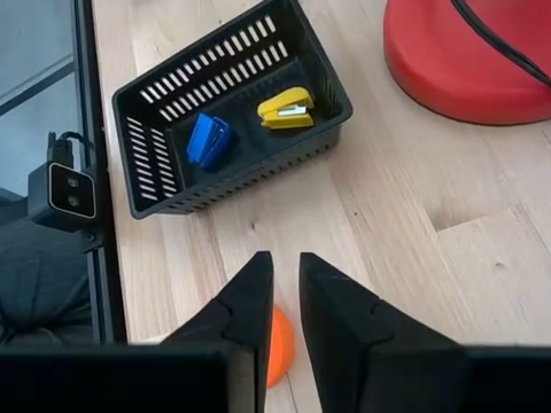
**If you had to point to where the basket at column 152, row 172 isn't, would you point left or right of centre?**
Right.

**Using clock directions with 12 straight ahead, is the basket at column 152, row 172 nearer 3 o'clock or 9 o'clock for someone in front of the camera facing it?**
3 o'clock.

